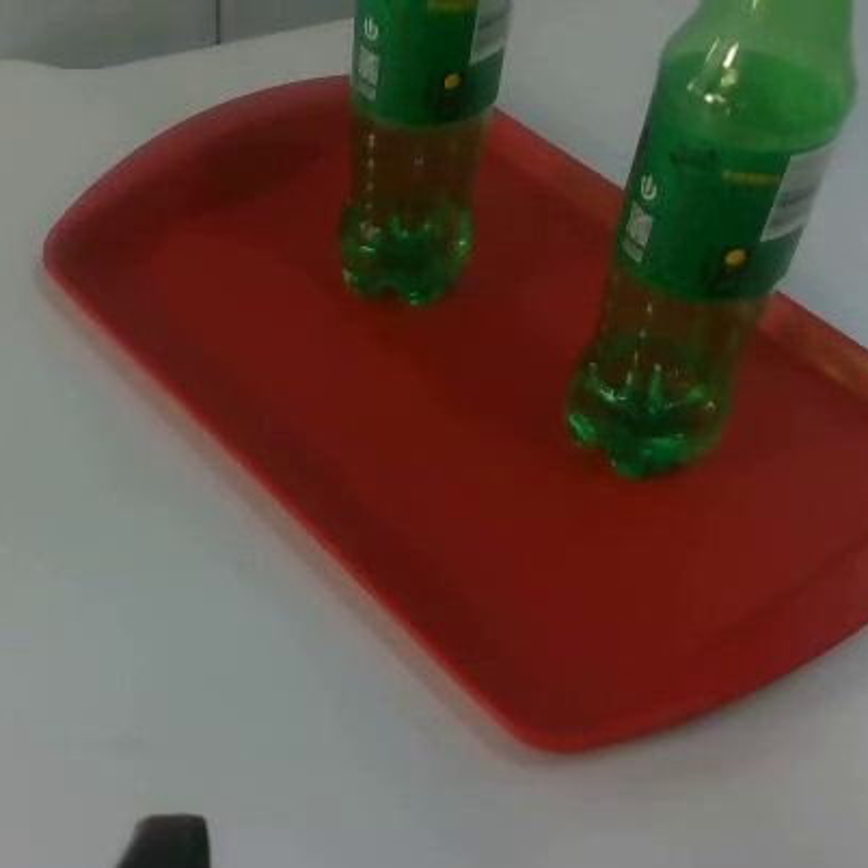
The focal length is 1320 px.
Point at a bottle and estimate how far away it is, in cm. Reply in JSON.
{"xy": [752, 98], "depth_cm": 41.8}
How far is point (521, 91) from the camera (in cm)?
73.2
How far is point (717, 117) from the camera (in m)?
0.424
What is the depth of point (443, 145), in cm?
54.2
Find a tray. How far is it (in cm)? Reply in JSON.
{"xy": [605, 609], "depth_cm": 49.5}
